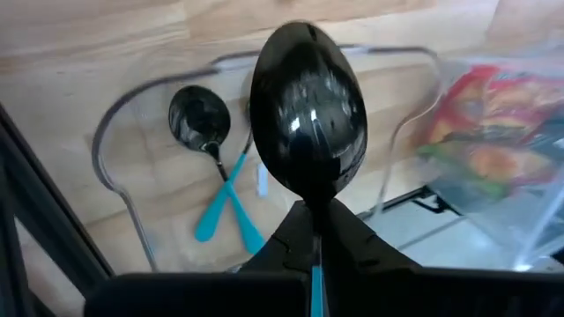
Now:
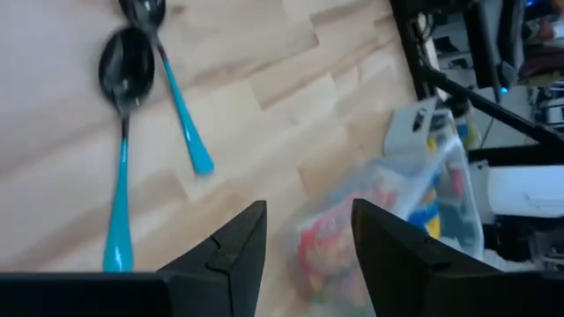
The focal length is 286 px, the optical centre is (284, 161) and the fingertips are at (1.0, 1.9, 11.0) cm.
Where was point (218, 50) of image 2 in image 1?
out of view
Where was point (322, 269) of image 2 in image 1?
[473, 116]
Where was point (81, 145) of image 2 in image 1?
out of view
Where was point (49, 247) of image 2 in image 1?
out of view
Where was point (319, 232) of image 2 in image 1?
[500, 72]
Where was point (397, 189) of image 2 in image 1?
out of view
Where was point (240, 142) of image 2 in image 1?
out of view
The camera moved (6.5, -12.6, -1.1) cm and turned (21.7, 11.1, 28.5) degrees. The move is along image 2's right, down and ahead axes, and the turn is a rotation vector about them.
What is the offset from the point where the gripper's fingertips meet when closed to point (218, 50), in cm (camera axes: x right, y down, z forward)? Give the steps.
In image 1: out of view, so can't triangulate
Depth: about 30.1 cm
Right of the camera = (x - centre x) * depth / focal length = (218 - 284) * 30.1 / 286 = -6.9 cm
Down from the camera = (y - centre y) * depth / focal length = (50 - 161) * 30.1 / 286 = -11.7 cm
From the fingertips = (right, down, depth) - fingertips = (-6.9, -11.7, 30.1) - (1.0, 1.9, 11.0) = (-7.9, -13.6, 19.1) cm
Is that point where the fingertips would close? no
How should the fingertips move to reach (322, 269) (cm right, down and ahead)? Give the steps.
In image 1: (473, 116)
Lens distortion: small
With the camera's turn undone = (473, 116) rotated by (-21.7, -11.1, -28.5) degrees = (385, 158)
Parallax in y = 158 - 269 = -111 px
Pixels from centre = 158 - 161 = -3 px
Depth = (focal length * move down - pixels from centre * move ahead) / parallax = (286 * (-12.6) - (-3) * (-1.1)) / (-111) = (-3603.6 - 3.3) / (-111) = -3606.9 / (-111) = 32.5 cm
Right of the camera = (x - centre x) * depth / focal length = (322 - 284) * 32.5 / 286 = 4.3 cm
Down from the camera = (y - centre y) * depth / focal length = (269 - 161) * 32.5 / 286 = 12.3 cm
From the fingertips = (right, down, depth) - fingertips = (4.3, 12.3, 32.5) - (1.0, 1.9, 11.0) = (3.3, 10.4, 21.5) cm
Is that point where the fingertips would close? no
